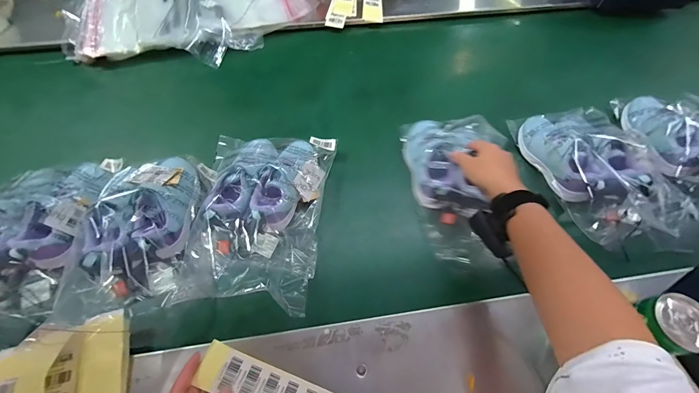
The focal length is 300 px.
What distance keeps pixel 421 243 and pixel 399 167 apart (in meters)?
0.17

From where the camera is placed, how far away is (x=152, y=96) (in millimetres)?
731

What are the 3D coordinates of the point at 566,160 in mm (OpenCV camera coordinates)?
(391, -64, 548)

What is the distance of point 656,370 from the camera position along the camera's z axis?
0.23m

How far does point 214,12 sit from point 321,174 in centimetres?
57.2

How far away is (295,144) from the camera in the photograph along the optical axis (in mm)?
582

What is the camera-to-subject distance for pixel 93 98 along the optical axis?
2.325ft

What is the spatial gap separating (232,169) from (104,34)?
2.046 feet

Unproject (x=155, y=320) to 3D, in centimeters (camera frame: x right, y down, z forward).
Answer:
(-27.8, 17.7, 43.5)

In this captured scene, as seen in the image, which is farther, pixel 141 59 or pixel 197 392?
pixel 141 59

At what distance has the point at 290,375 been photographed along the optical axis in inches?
15.10

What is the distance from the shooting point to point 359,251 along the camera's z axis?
0.53m

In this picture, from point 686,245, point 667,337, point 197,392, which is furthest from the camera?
point 686,245

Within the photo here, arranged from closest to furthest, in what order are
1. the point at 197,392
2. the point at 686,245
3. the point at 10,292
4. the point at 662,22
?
the point at 197,392, the point at 10,292, the point at 686,245, the point at 662,22

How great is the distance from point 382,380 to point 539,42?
1.07 metres

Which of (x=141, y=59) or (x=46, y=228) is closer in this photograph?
(x=46, y=228)

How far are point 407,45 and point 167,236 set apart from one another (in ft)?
2.36

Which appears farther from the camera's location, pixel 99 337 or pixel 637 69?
pixel 637 69

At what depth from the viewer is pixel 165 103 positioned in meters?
0.73

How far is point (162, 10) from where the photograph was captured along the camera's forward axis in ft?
2.67

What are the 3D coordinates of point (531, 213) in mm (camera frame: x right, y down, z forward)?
(217, 20, 363)

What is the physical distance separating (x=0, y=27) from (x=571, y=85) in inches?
67.30

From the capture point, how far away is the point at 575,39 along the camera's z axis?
950mm
